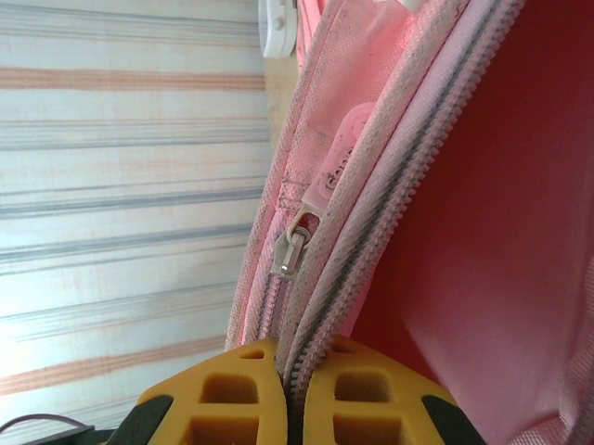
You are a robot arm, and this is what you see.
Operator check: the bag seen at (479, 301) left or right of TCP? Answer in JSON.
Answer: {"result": "right"}
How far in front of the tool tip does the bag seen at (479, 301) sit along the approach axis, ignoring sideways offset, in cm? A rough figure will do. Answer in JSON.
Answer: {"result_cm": 3}
